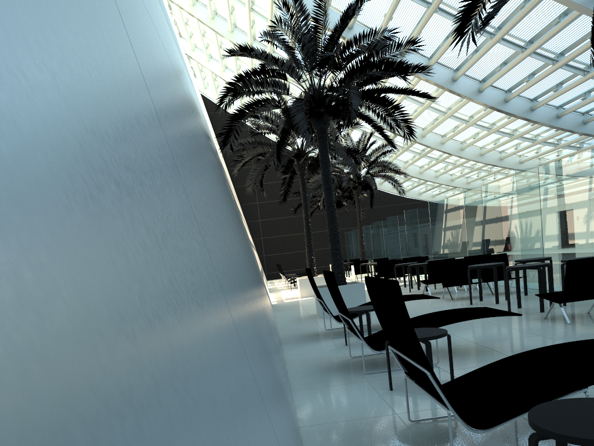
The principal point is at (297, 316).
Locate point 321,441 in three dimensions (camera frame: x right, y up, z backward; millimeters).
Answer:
(176, -904, -3696)

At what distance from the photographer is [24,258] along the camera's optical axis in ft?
1.31

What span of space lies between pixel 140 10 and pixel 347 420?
3126mm

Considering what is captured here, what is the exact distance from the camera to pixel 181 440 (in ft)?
2.14

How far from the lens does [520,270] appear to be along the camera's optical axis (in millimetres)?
12040

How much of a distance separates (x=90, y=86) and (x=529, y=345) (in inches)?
238

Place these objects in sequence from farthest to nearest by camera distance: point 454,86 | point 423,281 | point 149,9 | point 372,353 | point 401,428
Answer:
point 454,86
point 423,281
point 372,353
point 149,9
point 401,428

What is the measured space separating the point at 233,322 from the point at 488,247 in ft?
42.7

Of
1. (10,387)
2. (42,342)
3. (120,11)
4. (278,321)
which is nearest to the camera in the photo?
(10,387)

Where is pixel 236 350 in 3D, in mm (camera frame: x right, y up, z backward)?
(-196, -107, -1634)

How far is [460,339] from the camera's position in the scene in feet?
22.4

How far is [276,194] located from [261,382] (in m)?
34.2

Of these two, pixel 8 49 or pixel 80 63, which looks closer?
pixel 8 49

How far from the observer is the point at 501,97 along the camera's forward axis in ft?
55.6

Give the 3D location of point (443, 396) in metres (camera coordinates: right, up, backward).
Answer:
(0.83, -0.45, -2.88)

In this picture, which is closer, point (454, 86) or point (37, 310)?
point (37, 310)

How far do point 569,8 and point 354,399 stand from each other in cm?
1255

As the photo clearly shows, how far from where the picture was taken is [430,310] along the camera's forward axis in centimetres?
1006

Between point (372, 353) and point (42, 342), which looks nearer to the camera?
point (42, 342)

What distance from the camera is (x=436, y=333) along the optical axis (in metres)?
4.60

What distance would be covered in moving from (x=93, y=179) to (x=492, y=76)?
18.7 meters

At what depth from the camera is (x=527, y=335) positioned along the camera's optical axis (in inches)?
258

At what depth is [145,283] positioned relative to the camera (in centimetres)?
76
